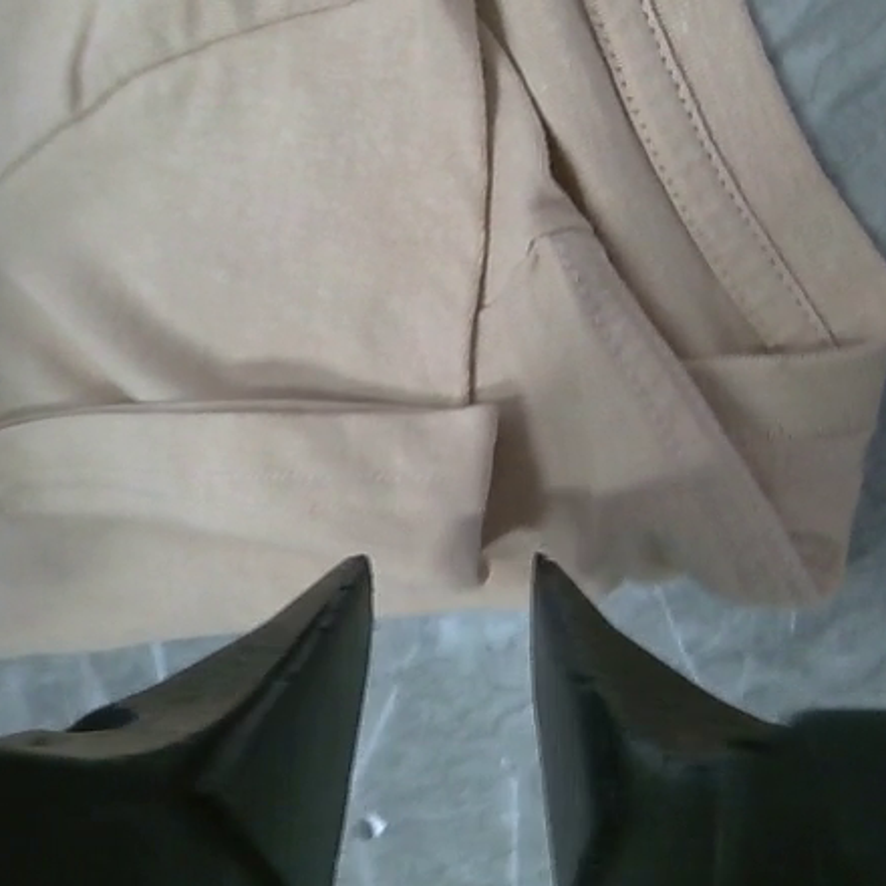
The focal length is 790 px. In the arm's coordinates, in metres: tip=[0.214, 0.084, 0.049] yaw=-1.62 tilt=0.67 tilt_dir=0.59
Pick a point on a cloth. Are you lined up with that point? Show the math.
Cloth: pixel (216, 297)
Going straight down, the gripper lands at: (527, 507)
Gap right in the image ≈ -0.085 m
Gap up in the image ≈ 0.043 m
Image right, in the arm's axes = (cos(yaw), sin(yaw)) = (cos(-1.62), sin(-1.62)) = (-0.049, -0.999)
Image up, in the arm's axes = (-sin(yaw), cos(yaw)) = (0.999, -0.049)
Move = gap right × image right + gap up × image up = -0.085 × (-0.049, -0.999) + 0.043 × (0.999, -0.049) = (0.047, 0.083) m
Goal = tip + move = (0.214, 0.084) + (0.047, 0.083) = (0.261, 0.167) m
Distance to move = √(0.047² + 0.083²) = 0.095 m
Lined up (within 0.02 m)? 0.095 ≥ 0.02, so no
